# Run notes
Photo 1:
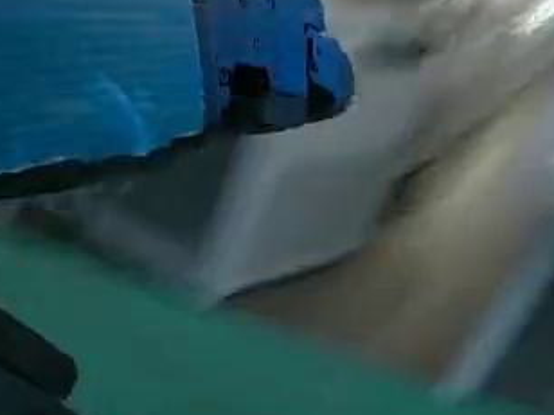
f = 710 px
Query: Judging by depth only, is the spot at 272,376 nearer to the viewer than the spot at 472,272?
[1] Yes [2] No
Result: [1] Yes
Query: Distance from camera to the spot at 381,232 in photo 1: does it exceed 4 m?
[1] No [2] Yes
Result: [1] No
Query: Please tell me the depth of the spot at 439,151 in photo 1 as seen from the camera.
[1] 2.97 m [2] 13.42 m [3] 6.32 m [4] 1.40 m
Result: [1] 2.97 m
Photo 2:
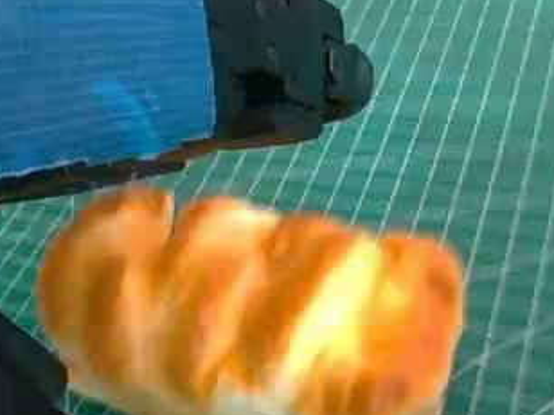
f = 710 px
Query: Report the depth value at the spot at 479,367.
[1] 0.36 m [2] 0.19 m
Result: [2] 0.19 m
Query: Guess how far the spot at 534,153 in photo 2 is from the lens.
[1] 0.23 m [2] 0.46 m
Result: [1] 0.23 m
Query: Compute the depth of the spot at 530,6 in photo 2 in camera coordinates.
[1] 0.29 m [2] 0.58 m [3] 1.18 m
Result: [1] 0.29 m
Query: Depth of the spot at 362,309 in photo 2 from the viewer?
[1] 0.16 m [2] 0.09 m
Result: [1] 0.16 m
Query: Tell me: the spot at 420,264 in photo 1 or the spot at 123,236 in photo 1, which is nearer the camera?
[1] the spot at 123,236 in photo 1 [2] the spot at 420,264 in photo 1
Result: [1] the spot at 123,236 in photo 1
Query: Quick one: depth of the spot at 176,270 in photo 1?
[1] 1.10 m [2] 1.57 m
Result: [2] 1.57 m
